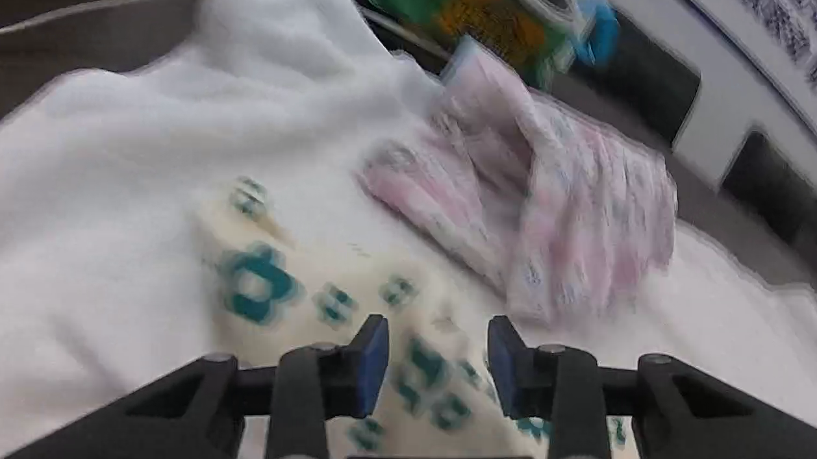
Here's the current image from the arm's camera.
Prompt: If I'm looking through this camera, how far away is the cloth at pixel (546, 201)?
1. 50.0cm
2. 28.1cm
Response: 2.

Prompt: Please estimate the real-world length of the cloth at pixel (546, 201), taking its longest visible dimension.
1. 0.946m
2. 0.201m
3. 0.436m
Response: 2.

